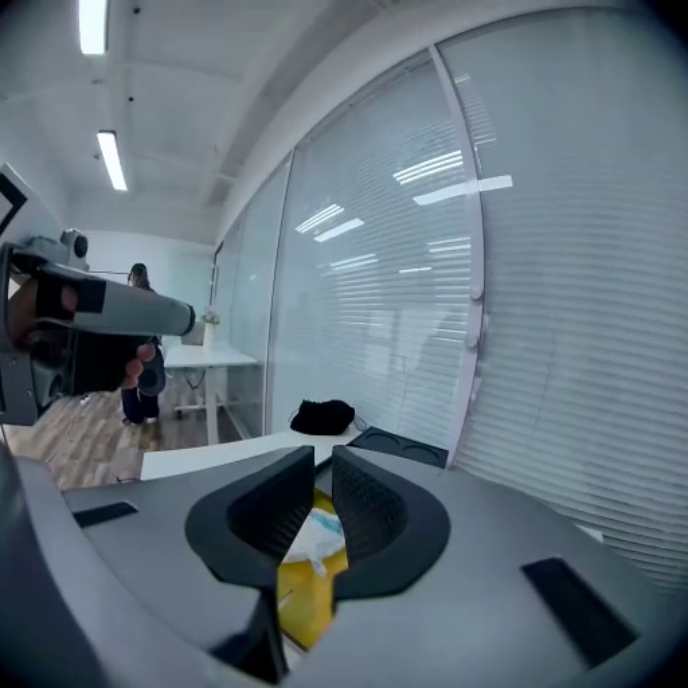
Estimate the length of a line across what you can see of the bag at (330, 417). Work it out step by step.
Physical size ≈ 18.5 cm
Edges: (294, 417), (354, 417)
Size in the image = 354 - 294 = 60 px
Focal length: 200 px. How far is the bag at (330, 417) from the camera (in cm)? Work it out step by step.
Distance from the camera = focal length * physical size / size in the image = 200 * 18.5 / 60 = 61.7 cm
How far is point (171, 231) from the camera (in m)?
2.612
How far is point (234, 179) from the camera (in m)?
2.504
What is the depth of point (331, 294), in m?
0.798
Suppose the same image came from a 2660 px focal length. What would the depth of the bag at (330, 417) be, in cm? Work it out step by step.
Distance from the camera = focal length * physical size / size in the image = 2660 * 18.5 / 60 = 820.2 cm
